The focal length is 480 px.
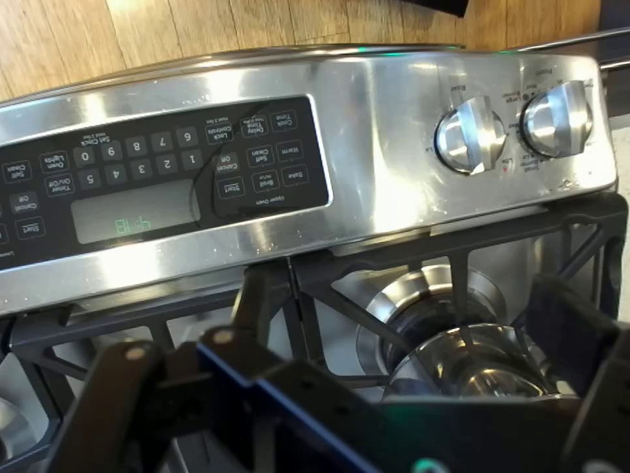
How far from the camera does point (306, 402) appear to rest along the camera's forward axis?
87mm

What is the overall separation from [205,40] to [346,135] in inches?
5.32

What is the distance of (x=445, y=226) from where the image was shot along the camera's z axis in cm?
39.3

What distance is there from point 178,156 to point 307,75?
111 mm

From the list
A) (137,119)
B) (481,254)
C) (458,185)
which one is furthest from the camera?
(481,254)

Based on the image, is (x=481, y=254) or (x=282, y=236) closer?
(x=282, y=236)

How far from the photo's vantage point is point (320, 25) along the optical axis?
38.5 centimetres

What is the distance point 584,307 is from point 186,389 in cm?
10.8

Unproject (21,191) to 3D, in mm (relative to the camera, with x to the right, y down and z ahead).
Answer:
(-211, -32, 343)

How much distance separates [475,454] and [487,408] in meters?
0.01

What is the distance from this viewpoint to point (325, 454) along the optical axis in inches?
3.10

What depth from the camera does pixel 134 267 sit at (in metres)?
0.36

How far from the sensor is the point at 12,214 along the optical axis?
13.60 inches

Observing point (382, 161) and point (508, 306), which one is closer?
point (382, 161)

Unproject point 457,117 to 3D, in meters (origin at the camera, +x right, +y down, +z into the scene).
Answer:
(0.105, -0.088, 0.359)

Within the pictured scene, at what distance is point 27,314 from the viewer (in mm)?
367

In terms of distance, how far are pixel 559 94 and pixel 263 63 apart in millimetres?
220

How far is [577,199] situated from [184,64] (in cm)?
33.6

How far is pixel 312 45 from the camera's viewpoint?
1.266 ft

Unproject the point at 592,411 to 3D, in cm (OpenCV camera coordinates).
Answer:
(4.9, 3.1, 8.6)

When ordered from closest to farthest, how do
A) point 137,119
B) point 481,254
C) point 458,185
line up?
point 137,119, point 458,185, point 481,254

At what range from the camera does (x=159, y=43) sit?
0.38 m
